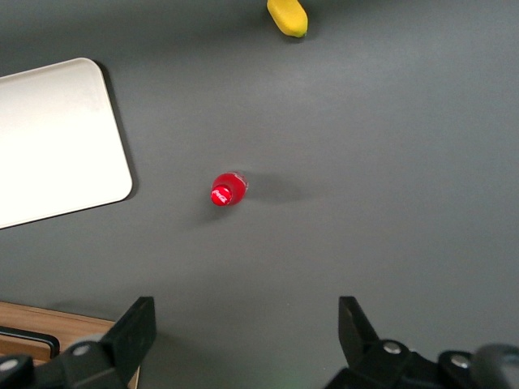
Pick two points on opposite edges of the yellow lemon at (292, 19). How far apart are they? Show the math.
Physical size: about 5.9 cm
Edges: (272, 19), (307, 19)
Size in pixels = 307 - 272 = 35 px
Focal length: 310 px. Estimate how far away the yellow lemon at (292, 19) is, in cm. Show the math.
Depth = focal length * physical size / size in pixels = 310 * 5.9 / 35 = 52.3 cm
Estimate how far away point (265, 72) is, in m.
0.568
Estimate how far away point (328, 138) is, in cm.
57.9
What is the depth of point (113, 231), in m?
0.611
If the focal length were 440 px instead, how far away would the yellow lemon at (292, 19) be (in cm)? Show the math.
Depth = focal length * physical size / size in pixels = 440 * 5.9 / 35 = 74.2 cm
